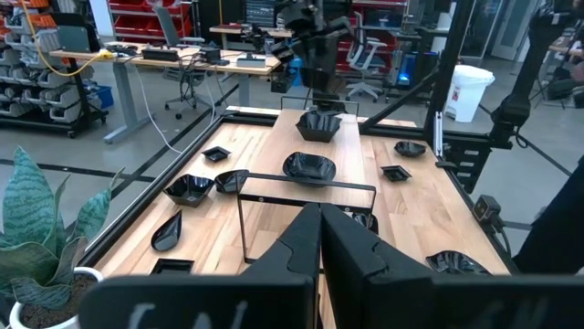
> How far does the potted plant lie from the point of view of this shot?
0.336 meters
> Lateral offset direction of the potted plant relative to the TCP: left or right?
Left
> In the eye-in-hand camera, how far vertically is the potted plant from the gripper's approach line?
0.180 meters down
